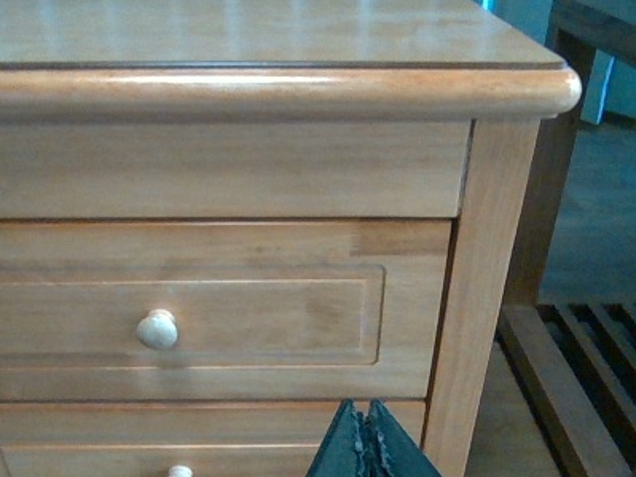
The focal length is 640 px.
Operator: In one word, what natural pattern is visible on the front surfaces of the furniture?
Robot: Grain
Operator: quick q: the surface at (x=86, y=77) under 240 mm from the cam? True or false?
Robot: False
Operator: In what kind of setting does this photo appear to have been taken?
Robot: An indoor room
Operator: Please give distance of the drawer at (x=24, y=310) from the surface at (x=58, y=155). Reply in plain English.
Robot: It's about 116 mm.
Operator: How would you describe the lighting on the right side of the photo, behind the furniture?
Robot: Dim, with a bluish tint
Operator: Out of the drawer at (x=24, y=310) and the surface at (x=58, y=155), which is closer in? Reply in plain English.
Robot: The surface at (x=58, y=155) is the nearer one.
